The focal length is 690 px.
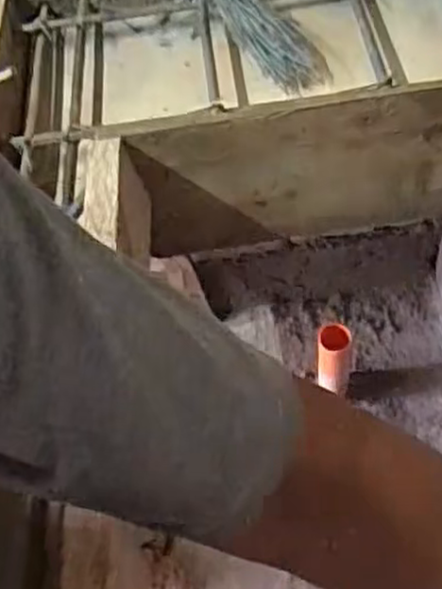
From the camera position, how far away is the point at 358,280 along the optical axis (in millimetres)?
1425

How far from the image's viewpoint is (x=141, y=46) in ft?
2.764

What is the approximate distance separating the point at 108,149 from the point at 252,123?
0.144 m

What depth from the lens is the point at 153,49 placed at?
33.06 inches

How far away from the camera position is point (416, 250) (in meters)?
1.356

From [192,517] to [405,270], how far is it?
46.21 inches

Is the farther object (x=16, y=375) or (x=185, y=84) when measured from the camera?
(x=185, y=84)

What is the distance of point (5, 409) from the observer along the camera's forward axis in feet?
0.812

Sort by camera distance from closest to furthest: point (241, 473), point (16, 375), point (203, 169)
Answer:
point (16, 375), point (241, 473), point (203, 169)

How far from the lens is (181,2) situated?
826 mm

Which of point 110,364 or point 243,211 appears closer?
point 110,364

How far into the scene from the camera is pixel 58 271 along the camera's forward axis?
0.249 metres

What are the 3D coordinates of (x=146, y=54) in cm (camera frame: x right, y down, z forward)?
(-8.8, -29.2, 83.8)

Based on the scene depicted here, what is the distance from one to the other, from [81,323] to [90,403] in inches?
1.11

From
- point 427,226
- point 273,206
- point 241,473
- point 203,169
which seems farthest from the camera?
point 427,226

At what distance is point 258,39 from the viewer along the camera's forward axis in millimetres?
752

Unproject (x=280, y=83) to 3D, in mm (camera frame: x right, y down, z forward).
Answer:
(67, -239, 764)

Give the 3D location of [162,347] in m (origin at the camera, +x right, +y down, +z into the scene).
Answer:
(-0.021, 0.020, 0.273)

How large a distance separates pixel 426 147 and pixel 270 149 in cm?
17.2

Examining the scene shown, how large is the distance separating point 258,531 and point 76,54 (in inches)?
27.38

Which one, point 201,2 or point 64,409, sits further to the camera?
point 201,2

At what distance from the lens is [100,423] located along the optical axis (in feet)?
0.845

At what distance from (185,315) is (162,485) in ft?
0.217
